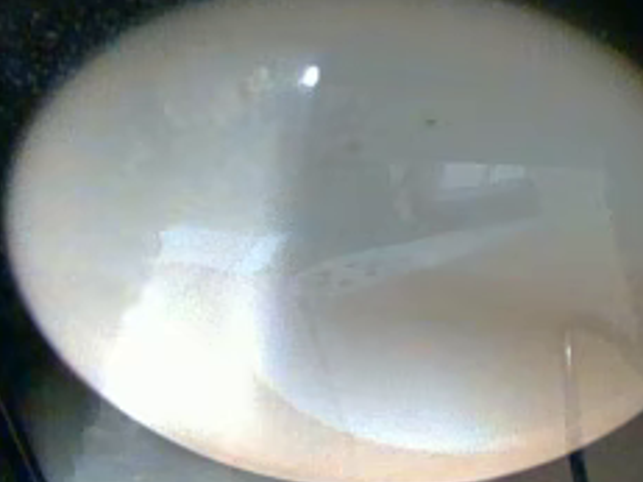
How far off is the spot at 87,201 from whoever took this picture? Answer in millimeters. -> About 73 mm.
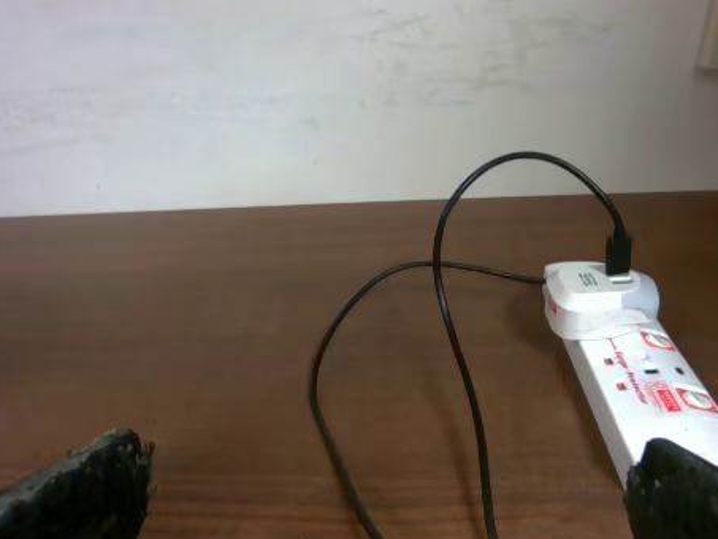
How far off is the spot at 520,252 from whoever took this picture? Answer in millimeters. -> About 495 mm.
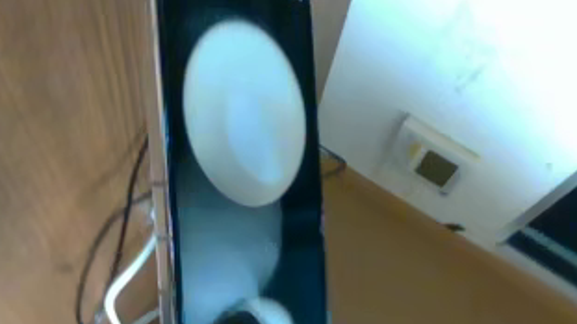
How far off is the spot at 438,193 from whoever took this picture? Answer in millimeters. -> About 1059 mm.
